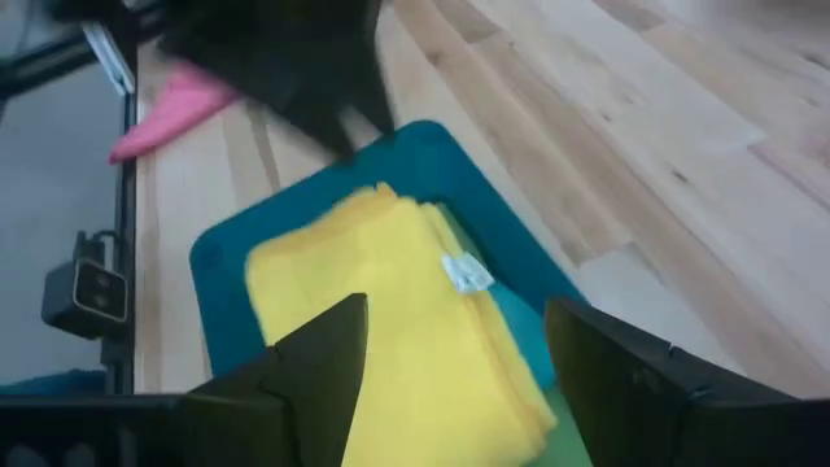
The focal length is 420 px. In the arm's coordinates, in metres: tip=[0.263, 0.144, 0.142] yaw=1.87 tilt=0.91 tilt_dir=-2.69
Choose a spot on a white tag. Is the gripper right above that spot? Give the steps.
White tag: at (471, 278)
Going straight down, the gripper lands at: (479, 374)
Offset right in the image ≈ -0.001 m
Offset up in the image ≈ 0.045 m
Image right, in the arm's axes = (cos(yaw), sin(yaw)) = (cos(1.87), sin(1.87)) = (-0.295, 0.956)
Image up, in the arm's axes = (-sin(yaw), cos(yaw)) = (-0.956, -0.295)
Move = offset right × image right + offset up × image up = -0.001 × (-0.295, 0.956) + 0.045 × (-0.956, -0.295) = (-0.043, -0.014) m
New position = tip + move = (0.263, 0.144) + (-0.043, -0.014) = (0.220, 0.130) m
Distance to move = √((-0.043)² + (-0.014)²) = 0.045 m
Lined up (within 0.02 m)? 0.045 ≥ 0.02, so no
